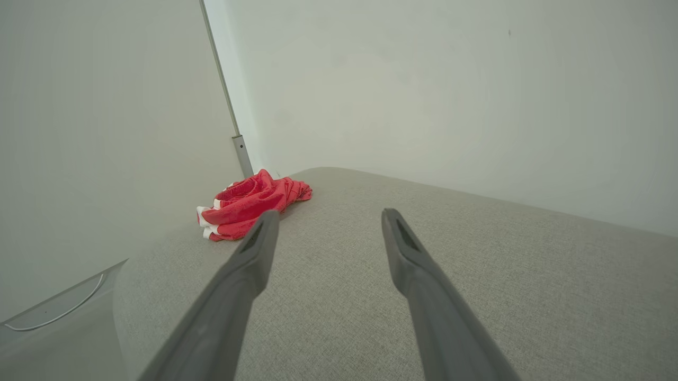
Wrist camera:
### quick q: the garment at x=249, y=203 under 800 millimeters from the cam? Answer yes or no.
yes

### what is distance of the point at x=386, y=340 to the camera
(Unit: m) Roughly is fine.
0.21 meters

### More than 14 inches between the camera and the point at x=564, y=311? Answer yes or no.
no

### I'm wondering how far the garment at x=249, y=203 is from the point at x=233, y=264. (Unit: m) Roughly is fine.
0.32 meters

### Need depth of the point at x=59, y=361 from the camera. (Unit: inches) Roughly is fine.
29 inches

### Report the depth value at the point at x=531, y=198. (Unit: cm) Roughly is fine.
51 centimeters

